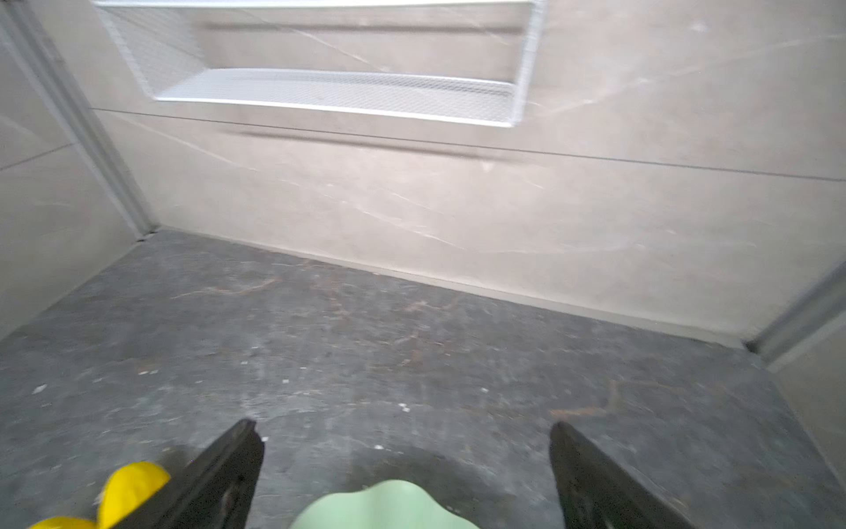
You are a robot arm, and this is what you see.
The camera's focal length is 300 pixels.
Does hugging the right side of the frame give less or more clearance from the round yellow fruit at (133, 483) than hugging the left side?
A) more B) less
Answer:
A) more
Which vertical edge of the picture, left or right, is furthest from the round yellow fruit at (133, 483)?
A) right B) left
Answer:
A) right
